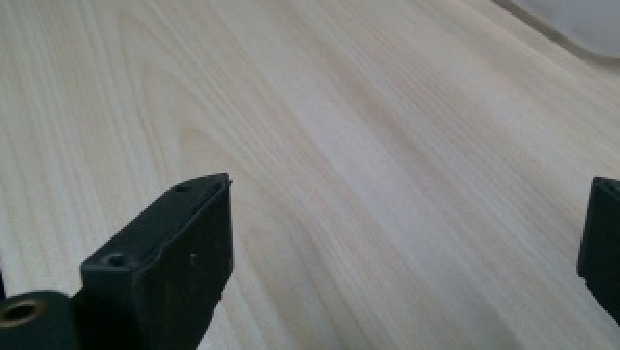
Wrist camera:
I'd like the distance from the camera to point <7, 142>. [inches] 7.2 inches
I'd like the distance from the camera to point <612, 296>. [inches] 3.2 inches
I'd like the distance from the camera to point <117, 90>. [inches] 7.5 inches
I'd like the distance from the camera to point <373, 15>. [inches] 7.7 inches
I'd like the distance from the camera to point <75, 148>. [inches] 7.0 inches
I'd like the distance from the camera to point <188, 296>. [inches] 3.0 inches
